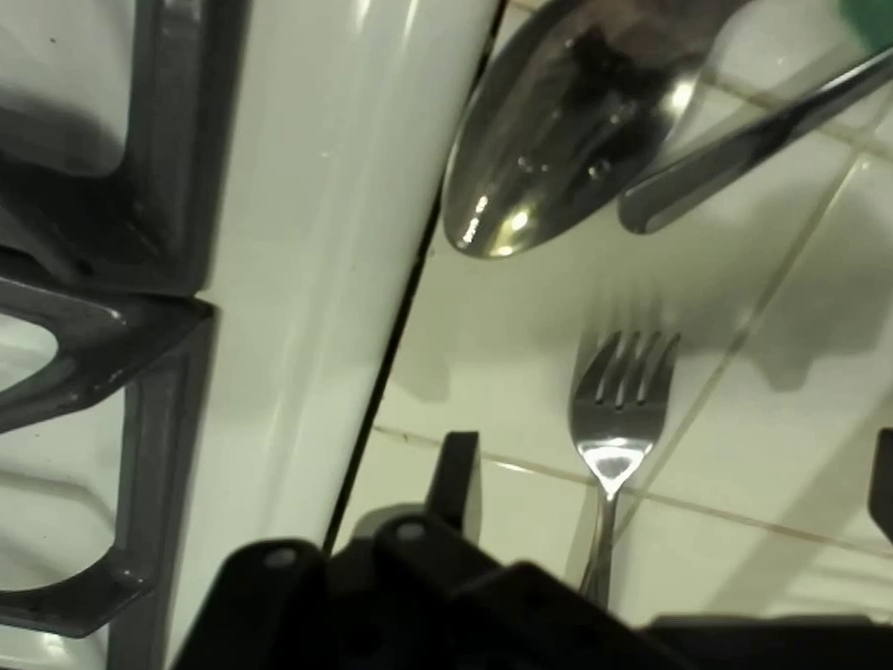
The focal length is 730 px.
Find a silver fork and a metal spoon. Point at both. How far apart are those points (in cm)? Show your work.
Silver fork: at (621, 390), depth ≈ 18.8 cm
Metal spoon: at (576, 106), depth ≈ 12.7 cm
Gap in the image plane ≈ 5.4 cm
Depth gap = 18.8 − 12.7 = 6.1 cm
Total distance = √(gap in the image plane² + depth gap²) = √(5.4² + 6.1²) = 8.1 cm
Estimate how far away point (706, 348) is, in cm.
18.4
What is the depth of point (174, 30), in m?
0.137
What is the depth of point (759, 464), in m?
0.210
